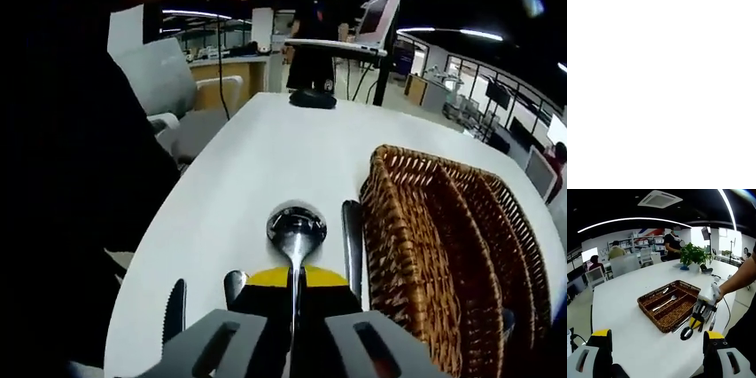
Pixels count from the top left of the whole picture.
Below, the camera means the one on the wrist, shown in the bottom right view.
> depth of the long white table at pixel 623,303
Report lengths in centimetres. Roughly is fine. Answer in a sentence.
I'd estimate 50cm.
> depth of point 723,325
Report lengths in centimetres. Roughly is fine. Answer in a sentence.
I'd estimate 28cm.
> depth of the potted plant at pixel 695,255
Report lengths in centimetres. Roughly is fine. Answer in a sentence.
I'd estimate 77cm.
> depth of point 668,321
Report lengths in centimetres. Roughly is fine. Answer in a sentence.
I'd estimate 36cm.
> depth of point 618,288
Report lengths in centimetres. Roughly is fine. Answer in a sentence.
I'd estimate 71cm.
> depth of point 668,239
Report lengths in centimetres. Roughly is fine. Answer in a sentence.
I'd estimate 158cm.
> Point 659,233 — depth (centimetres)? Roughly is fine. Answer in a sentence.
Its depth is about 558cm.
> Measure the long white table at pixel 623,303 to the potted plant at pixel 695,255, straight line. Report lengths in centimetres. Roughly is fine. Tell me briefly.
About 78cm.
